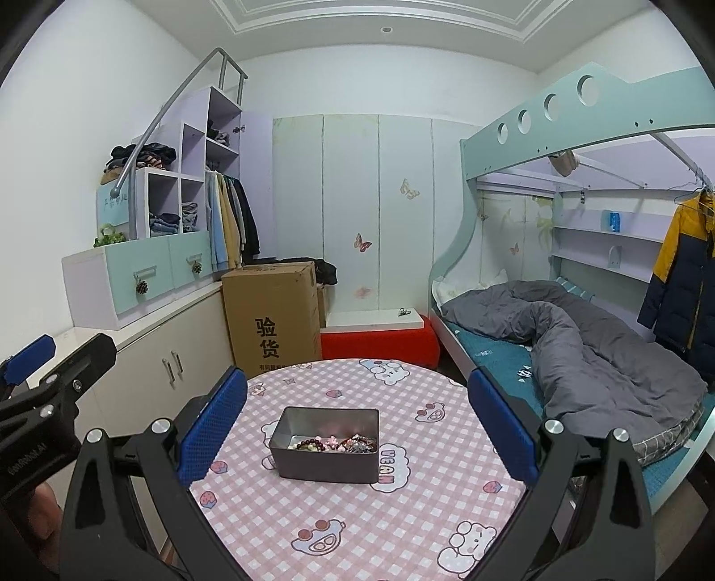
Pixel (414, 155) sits 5.9 ft from the camera.
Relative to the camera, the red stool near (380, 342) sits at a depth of 5.6 ft.
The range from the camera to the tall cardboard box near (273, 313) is 4.3 ft.
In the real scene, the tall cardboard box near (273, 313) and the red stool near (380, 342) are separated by 2.4 ft, point to point.
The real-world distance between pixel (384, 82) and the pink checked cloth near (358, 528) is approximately 7.7 ft.
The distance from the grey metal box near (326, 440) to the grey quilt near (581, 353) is 3.2 ft.
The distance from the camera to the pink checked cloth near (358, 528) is 0.8 ft.
